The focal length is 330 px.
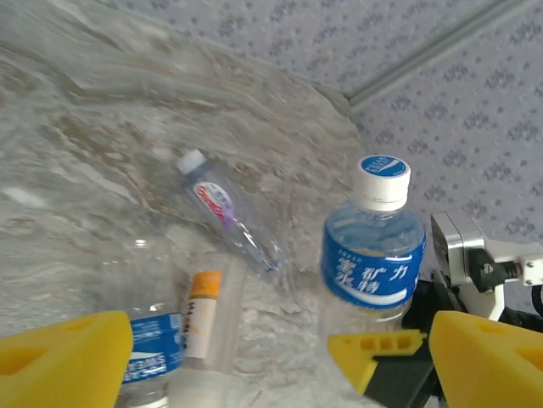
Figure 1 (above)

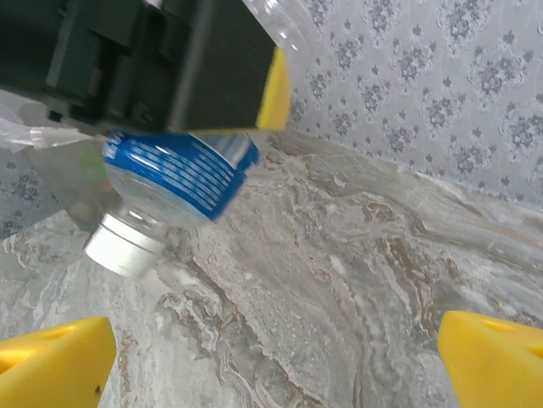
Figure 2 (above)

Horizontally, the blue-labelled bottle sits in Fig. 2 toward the left.
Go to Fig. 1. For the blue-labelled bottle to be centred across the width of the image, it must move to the left.
